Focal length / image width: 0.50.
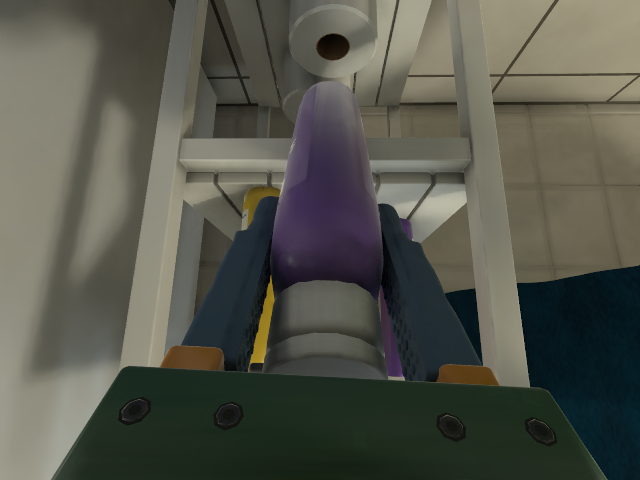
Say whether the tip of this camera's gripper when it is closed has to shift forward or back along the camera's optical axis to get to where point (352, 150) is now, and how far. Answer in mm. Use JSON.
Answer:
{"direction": "back", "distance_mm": 26}

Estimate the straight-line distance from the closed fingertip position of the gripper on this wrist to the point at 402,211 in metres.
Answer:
0.207

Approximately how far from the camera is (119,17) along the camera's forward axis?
0.450 metres

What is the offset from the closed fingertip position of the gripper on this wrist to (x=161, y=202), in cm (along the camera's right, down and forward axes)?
(-13.1, -1.8, 9.8)

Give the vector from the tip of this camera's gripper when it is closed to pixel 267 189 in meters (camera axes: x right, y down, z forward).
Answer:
(-0.050, -0.032, 0.125)

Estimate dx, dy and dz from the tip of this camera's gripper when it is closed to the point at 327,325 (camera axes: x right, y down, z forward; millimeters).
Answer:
(-1, 37, -76)

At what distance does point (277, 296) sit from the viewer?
0.390ft

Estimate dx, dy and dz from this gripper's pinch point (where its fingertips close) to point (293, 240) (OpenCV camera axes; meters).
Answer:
(-0.012, 0.013, -0.063)

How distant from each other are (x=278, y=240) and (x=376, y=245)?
0.033m

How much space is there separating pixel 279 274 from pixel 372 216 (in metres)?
0.038

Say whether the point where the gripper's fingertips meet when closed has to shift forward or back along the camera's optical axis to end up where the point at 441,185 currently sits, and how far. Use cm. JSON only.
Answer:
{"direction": "forward", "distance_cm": 12.0}

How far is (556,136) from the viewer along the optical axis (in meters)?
0.838

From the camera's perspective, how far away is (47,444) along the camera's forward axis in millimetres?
340

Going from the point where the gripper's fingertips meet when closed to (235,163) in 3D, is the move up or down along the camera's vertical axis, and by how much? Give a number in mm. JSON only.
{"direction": "up", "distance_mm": 52}

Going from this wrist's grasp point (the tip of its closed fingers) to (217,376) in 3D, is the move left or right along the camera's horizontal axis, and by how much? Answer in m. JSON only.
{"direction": "left", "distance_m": 0.022}

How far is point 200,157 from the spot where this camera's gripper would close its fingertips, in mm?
160

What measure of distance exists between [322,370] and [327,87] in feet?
0.567

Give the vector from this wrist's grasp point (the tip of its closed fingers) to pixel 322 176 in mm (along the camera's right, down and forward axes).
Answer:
(-3, -10, -48)

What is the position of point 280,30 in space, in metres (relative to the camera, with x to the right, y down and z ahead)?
(-0.060, -0.317, 0.498)

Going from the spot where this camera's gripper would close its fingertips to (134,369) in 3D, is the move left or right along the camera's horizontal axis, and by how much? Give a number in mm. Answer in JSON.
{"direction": "left", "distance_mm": 37}
